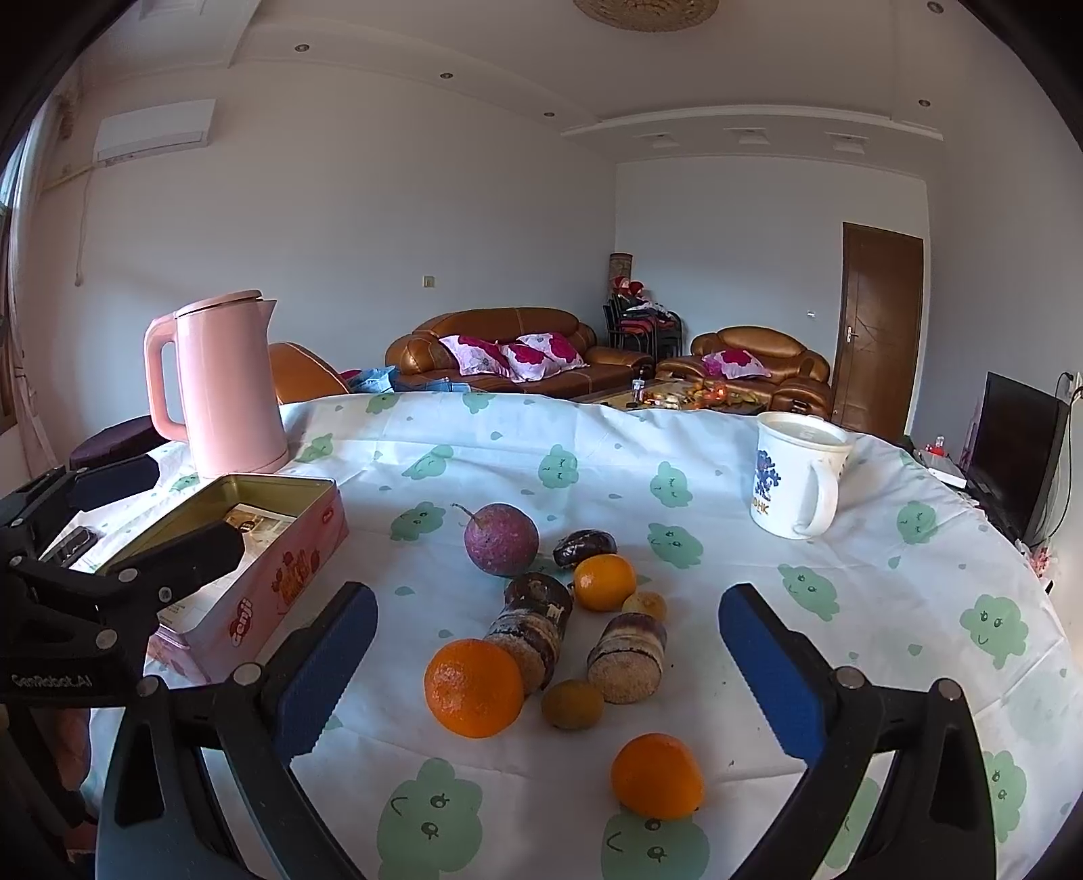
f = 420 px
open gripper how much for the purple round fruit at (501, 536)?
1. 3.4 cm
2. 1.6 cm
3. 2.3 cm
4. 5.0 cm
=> 4.
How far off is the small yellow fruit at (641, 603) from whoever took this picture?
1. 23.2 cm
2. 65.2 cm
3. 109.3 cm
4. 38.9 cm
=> 1.
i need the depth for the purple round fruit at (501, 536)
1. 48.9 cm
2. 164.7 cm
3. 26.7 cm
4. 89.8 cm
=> 3.
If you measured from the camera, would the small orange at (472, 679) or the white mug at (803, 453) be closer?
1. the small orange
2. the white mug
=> 1.
